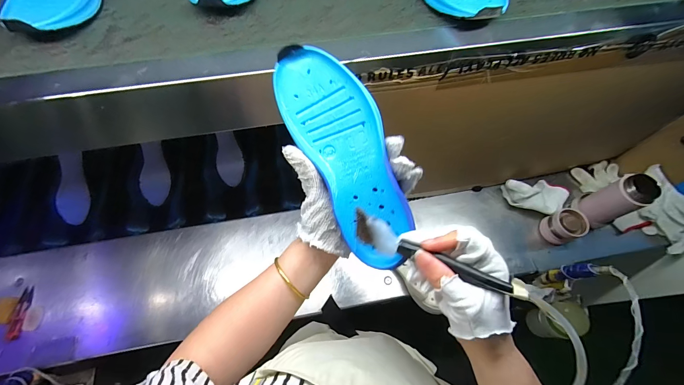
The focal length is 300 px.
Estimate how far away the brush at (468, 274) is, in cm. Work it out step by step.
Edges: (356, 218), (528, 300)
Real size parallel to the image plane ≈ 17.5 cm
Size in the image = √((528 - 356)² + (300 - 218)²) = 191 px
Distance = focal length × real size / size in the image = 300 × 17.5 / 191 = 27.5 cm
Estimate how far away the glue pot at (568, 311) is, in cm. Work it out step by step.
Edges: (527, 326), (589, 315)
Real size parallel to the image plane ≈ 14.6 cm
Size in the image = √((589 - 527)² + (326 - 315)²) = 63 px
Distance = focal length × real size / size in the image = 300 × 14.6 / 63 = 69.5 cm
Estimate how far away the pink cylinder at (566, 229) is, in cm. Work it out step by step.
Edges: (541, 236), (586, 217)
Real size parallel to the image plane ≈ 11.0 cm
Size in the image = √((586 - 541)² + (236 - 217)²) = 49 px
Distance = focal length × real size / size in the image = 300 × 11.0 / 49 = 67.3 cm
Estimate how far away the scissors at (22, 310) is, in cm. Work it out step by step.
Edges: (29, 287), (10, 340)
Real size parallel to the image plane ≈ 11.9 cm
Size in the image = √((29 - 10)² + (340 - 287)²) = 56 px
Distance = focal length × real size / size in the image = 300 × 11.9 / 56 = 63.8 cm
